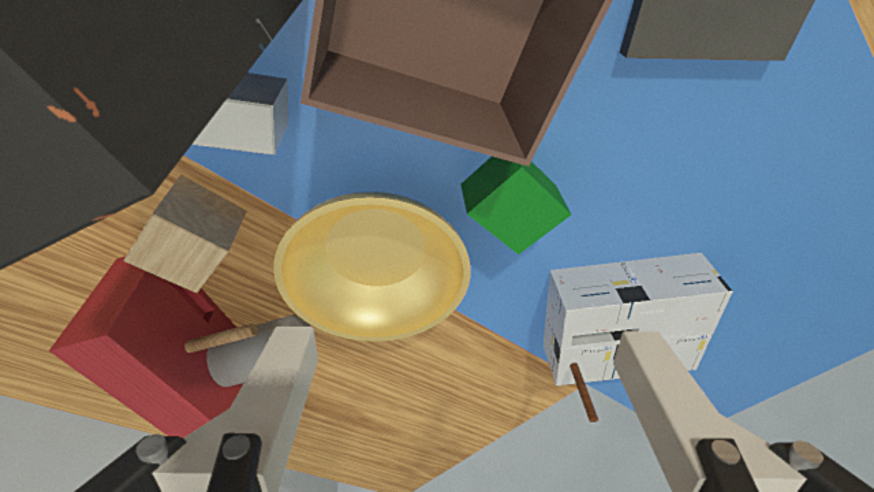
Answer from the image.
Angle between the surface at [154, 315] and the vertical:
0°
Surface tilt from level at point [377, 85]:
90°
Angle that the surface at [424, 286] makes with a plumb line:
51°
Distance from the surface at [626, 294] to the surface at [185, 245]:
0.233 m
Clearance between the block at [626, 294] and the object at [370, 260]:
0.058 m
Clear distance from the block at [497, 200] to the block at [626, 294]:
0.048 m
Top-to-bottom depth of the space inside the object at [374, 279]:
0.024 m
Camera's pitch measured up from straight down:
39°
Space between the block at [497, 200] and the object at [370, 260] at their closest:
0.010 m
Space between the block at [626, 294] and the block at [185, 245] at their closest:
0.180 m
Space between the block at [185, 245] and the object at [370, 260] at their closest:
0.020 m
